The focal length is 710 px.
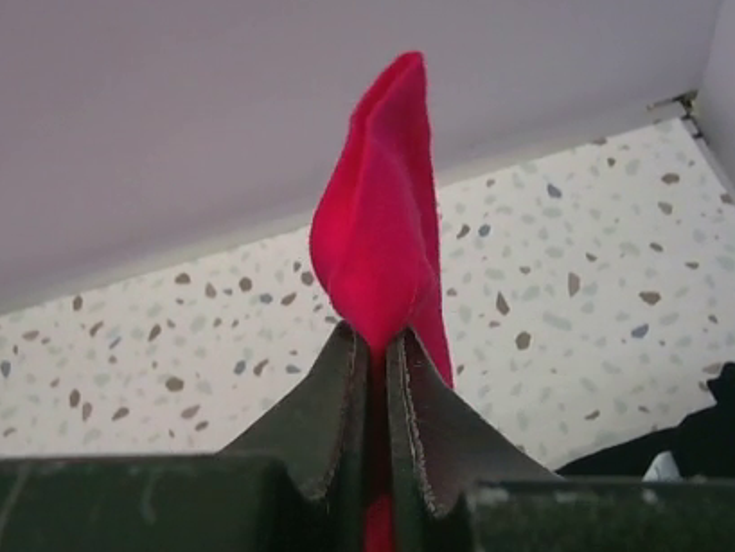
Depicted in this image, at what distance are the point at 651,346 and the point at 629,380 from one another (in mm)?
41

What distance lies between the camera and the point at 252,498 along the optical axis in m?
0.04

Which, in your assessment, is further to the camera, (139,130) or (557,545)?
(139,130)

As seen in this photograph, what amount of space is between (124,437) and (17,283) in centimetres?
25.9

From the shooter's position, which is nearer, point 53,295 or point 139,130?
point 139,130

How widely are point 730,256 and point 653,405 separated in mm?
179

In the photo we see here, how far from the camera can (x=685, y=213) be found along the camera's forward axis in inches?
28.39

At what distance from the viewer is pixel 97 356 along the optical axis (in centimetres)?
77.7

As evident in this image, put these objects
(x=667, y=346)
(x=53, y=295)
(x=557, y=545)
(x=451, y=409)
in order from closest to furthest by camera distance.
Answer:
(x=557, y=545) → (x=451, y=409) → (x=667, y=346) → (x=53, y=295)

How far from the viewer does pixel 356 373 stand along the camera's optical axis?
0.366 ft

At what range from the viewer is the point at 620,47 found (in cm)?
72.6

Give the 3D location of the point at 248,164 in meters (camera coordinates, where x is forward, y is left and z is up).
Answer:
(0.762, 0.127, 0.120)

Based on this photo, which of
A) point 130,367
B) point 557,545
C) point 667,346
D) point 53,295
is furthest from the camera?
point 53,295

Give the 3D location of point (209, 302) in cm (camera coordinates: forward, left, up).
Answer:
(78.3, 17.3, -2.9)

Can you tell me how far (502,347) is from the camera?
0.69m

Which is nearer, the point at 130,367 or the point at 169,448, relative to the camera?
the point at 169,448

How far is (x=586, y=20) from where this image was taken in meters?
0.69

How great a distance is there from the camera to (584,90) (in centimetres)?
76.9

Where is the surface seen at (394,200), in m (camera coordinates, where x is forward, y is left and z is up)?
(0.141, -0.005, 0.015)

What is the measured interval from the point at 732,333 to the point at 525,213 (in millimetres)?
236

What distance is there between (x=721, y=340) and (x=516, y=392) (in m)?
0.20

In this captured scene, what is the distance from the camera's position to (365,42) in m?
0.66

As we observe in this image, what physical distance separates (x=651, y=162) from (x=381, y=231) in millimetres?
703
